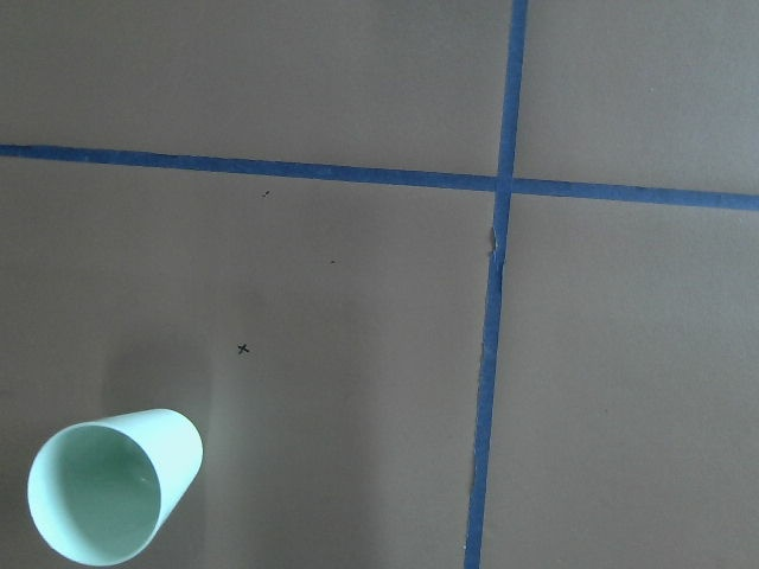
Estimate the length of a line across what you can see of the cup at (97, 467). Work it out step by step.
Real size ~ 7.6 cm
Opposite edges: (52, 437), (168, 516)
Size in pixels = sqrt((168 - 52)**2 + (516 - 437)**2) = 140 px
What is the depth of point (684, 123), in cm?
35.6
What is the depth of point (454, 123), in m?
0.364
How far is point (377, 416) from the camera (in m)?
0.366
